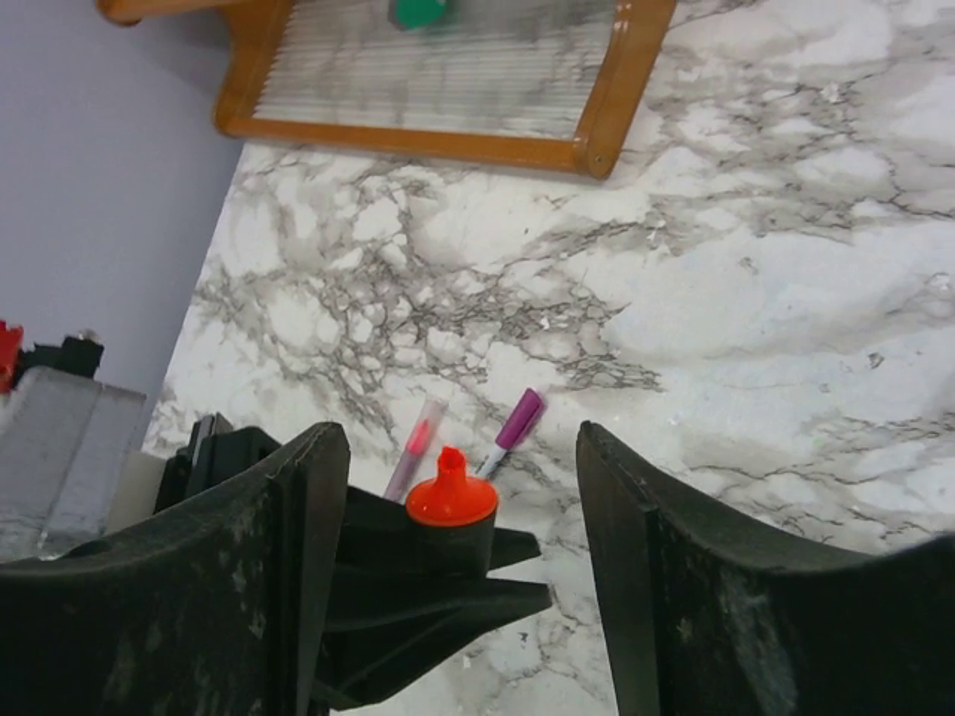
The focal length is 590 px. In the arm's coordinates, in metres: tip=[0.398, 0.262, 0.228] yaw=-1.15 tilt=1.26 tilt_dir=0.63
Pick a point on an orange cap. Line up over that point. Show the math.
Orange cap: pixel (449, 500)
Where the gripper would land: (690, 500)
Offset right in the image: about -0.013 m
Offset up in the image: about -0.013 m
Image right, in the arm's axes = (cos(yaw), sin(yaw)) = (cos(-1.15), sin(-1.15)) = (0.408, -0.913)
Image up, in the arm's axes = (-sin(yaw), cos(yaw)) = (0.913, 0.408)
Move = offset right * image right + offset up * image up = -0.013 * (0.408, -0.913) + (-0.013) * (0.913, 0.408) = (-0.017, 0.007) m
Target = tip + move = (0.398, 0.262) + (-0.017, 0.007) = (0.381, 0.269) m
Length of the move = sqrt((-0.017)^2 + 0.007^2) = 0.018 m
Already lined up (within 0.02 m)? 0.018 < 0.02, so yes
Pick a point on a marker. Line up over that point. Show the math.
Marker: pixel (433, 410)
Where the gripper would land: (690, 500)
Offset right in the image: about -0.172 m
Offset up in the image: about 0.076 m
Image right, in the arm's axes = (cos(yaw), sin(yaw)) = (cos(-1.15), sin(-1.15)) = (0.408, -0.913)
Image up, in the arm's axes = (-sin(yaw), cos(yaw)) = (0.913, 0.408)
Move = offset right * image right + offset up * image up = -0.172 * (0.408, -0.913) + 0.076 * (0.913, 0.408) = (-0.001, 0.188) m
Target = tip + move = (0.398, 0.262) + (-0.001, 0.188) = (0.397, 0.450) m
Length of the move = sqrt((-0.001)^2 + 0.188^2) = 0.188 m
Already lined up (within 0.02 m)? 0.188 >= 0.02, so no
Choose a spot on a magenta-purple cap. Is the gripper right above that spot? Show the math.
Magenta-purple cap: pixel (528, 409)
Where the gripper would land: (690, 500)
Offset right in the image: about -0.090 m
Offset up in the image: about 0.062 m
Image right, in the arm's axes = (cos(yaw), sin(yaw)) = (cos(-1.15), sin(-1.15)) = (0.408, -0.913)
Image up, in the arm's axes = (-sin(yaw), cos(yaw)) = (0.913, 0.408)
Move = offset right * image right + offset up * image up = -0.090 * (0.408, -0.913) + 0.062 * (0.913, 0.408) = (0.020, 0.107) m
Target = tip + move = (0.398, 0.262) + (0.020, 0.107) = (0.418, 0.369) m
Length of the move = sqrt(0.020^2 + 0.107^2) = 0.109 m
Lined up (within 0.02 m)? 0.109 >= 0.02, so no
